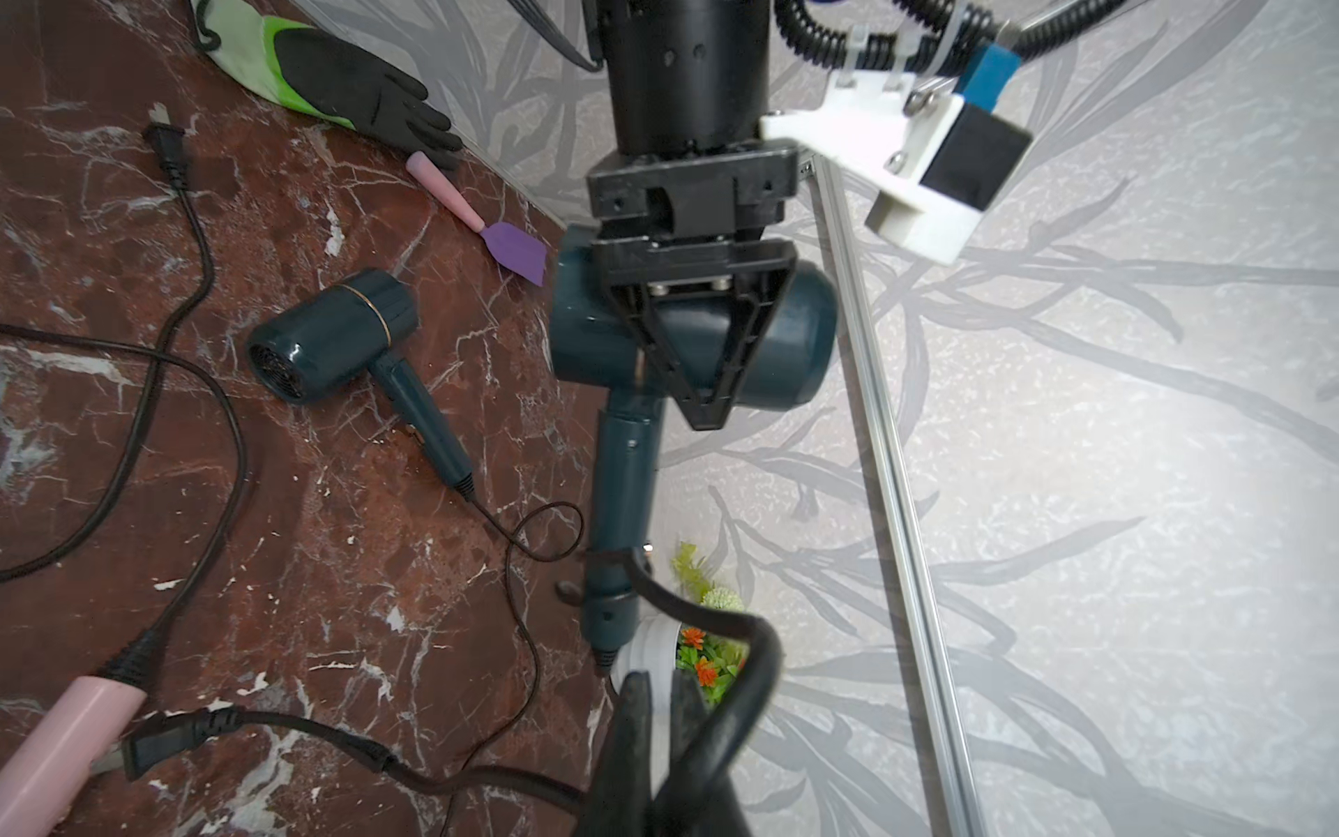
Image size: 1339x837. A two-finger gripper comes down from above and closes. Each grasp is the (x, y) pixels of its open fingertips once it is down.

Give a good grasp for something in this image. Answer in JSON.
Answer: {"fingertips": [[138, 162], [197, 163]]}

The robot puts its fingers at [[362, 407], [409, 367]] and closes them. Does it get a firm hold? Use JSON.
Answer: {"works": true}

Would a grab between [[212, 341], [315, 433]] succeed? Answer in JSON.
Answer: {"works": false, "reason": "slips"}

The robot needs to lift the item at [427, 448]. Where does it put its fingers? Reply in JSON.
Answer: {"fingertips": [[275, 298], [356, 394]]}

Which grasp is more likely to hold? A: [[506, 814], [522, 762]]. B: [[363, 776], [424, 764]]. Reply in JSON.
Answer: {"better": "A", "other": "finger_hits_object"}

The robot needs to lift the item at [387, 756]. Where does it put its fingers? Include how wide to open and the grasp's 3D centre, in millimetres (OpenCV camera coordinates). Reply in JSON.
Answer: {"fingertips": [[374, 792], [397, 735]], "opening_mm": 37, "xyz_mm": [-221, 262, 386]}

